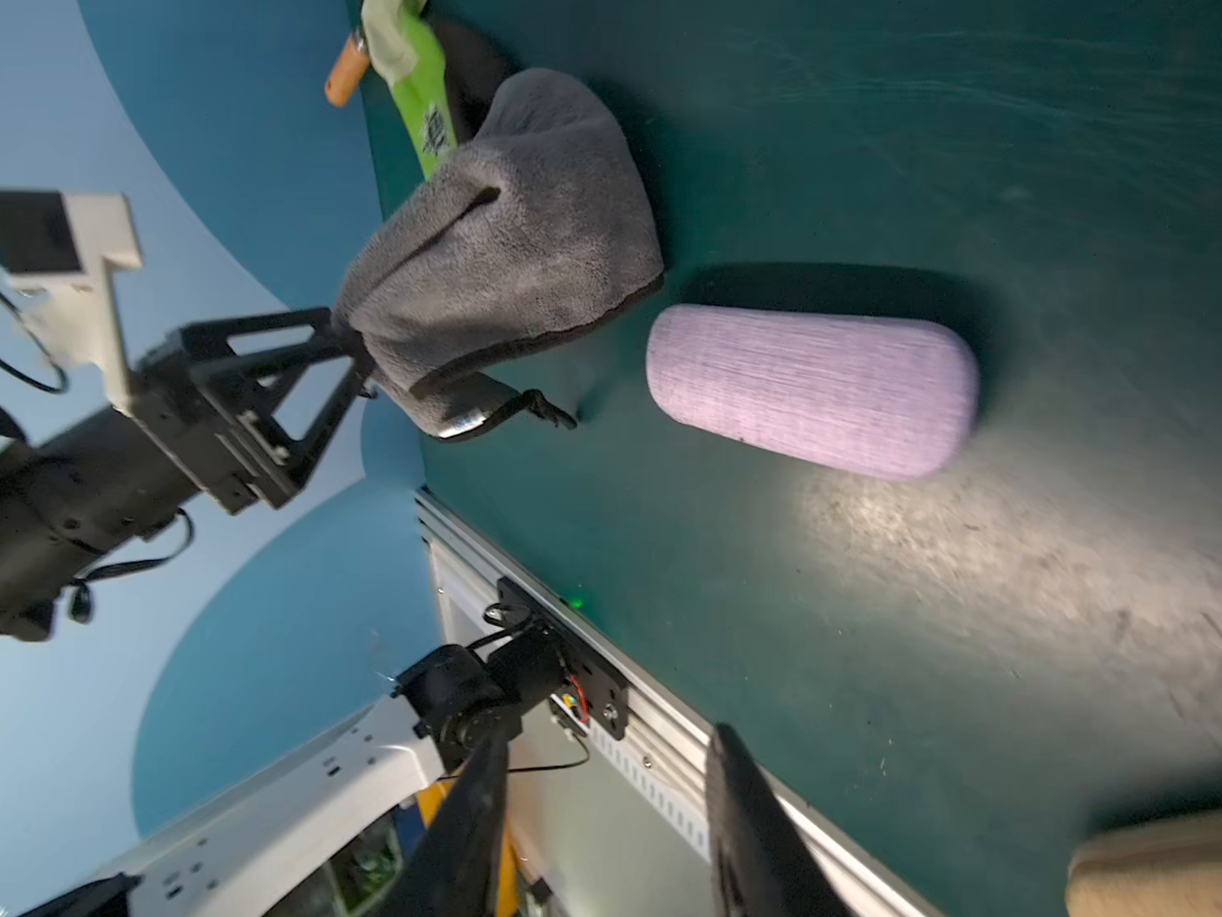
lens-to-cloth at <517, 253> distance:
258 mm
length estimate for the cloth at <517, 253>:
167 mm
